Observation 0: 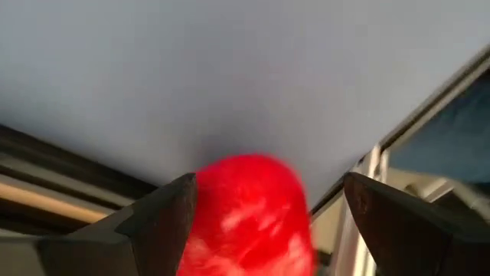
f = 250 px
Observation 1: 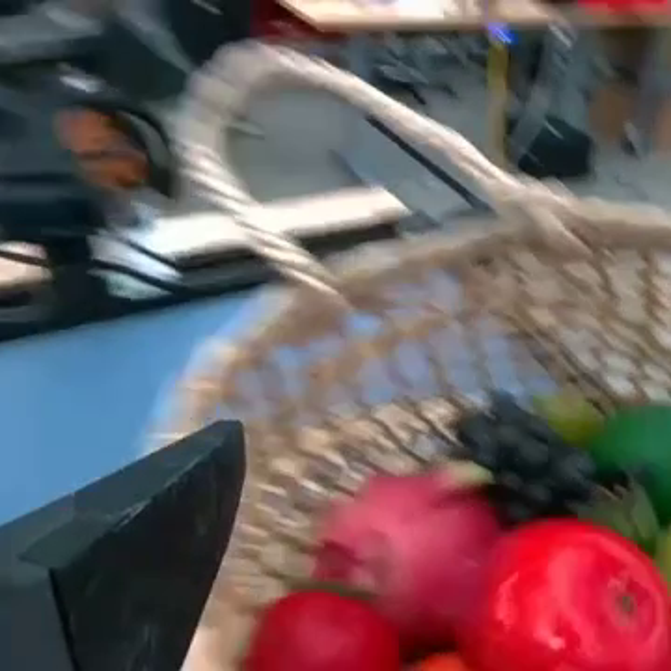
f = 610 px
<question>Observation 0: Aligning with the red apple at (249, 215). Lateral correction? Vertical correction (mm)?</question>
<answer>I'd say 9 mm left and 22 mm down.</answer>
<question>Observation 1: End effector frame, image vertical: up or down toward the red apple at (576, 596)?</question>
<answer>It has to go down to point at the red apple at (576, 596).</answer>
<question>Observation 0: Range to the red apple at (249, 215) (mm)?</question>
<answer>Somewhere near 123 mm.</answer>
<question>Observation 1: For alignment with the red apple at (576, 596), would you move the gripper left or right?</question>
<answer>That's right.</answer>
